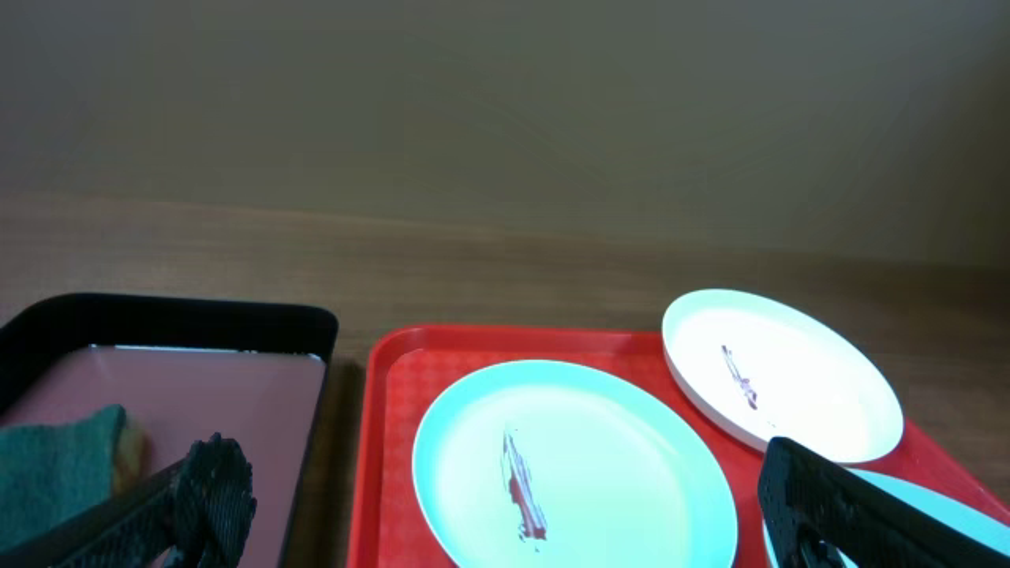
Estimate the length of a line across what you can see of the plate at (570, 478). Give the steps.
Actual size ≈ 18.5 cm
Opposite edges: (412, 463), (717, 463)
Size in pixels = 717 - 412 = 305 px
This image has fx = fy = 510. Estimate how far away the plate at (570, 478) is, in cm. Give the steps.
Depth = focal length * actual size / size in pixels = 510 * 18.5 / 305 = 30.9 cm
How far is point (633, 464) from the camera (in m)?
0.329
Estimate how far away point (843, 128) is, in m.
0.635
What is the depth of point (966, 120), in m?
0.654
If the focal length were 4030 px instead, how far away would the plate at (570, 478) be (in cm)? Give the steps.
Depth = focal length * actual size / size in pixels = 4030 * 18.5 / 305 = 244.4 cm
